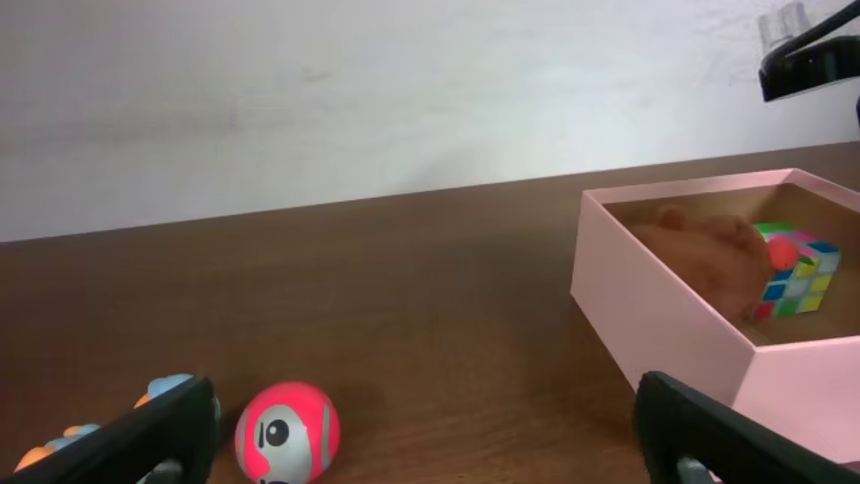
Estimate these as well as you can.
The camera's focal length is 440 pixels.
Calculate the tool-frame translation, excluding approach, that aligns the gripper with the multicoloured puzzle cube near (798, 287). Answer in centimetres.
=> Right by 28.2 cm and down by 10.4 cm.
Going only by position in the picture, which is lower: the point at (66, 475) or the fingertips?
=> The point at (66, 475).
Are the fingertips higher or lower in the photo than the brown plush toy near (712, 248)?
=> Lower.
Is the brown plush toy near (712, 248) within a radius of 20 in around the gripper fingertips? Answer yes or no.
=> Yes.
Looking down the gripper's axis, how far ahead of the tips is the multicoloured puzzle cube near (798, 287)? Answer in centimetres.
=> 21.4 cm.
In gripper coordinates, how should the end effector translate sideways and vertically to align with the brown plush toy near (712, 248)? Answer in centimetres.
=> Right by 19.6 cm and down by 6.4 cm.
